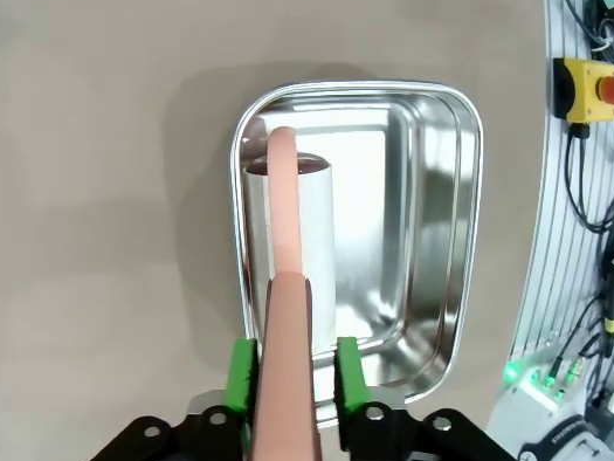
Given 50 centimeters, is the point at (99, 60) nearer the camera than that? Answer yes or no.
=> Yes.
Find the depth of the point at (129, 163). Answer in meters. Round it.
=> 0.20 meters.
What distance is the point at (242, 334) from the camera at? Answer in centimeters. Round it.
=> 26 centimeters.
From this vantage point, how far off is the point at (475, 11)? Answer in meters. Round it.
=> 0.24 meters.
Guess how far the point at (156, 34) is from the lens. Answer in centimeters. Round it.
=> 19 centimeters.
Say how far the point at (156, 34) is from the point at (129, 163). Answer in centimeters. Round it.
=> 7 centimeters.
